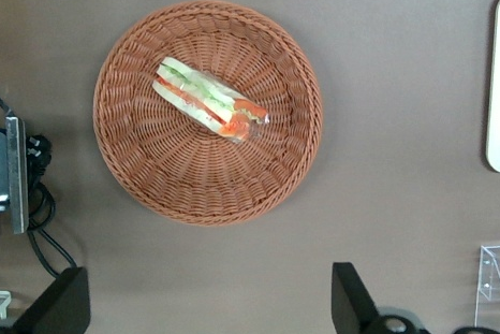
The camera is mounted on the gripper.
the round reddish-brown basket camera range (centimeters): 59.1
the round reddish-brown basket - width (centimeters): 29.5
